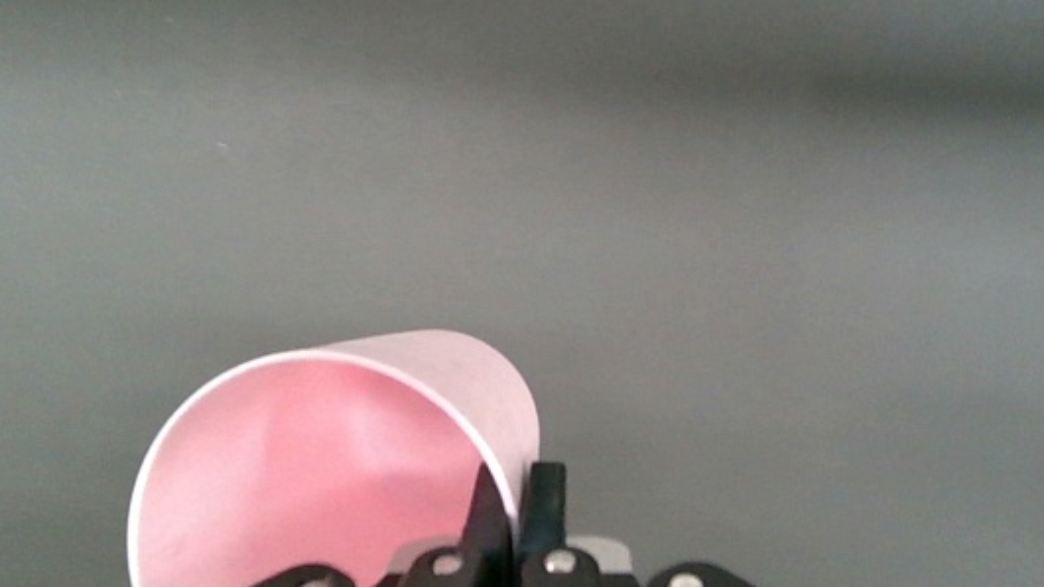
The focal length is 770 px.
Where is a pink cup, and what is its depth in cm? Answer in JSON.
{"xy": [335, 454], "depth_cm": 23.0}
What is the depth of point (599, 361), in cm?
55.2
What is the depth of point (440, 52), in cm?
56.0
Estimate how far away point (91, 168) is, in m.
0.62
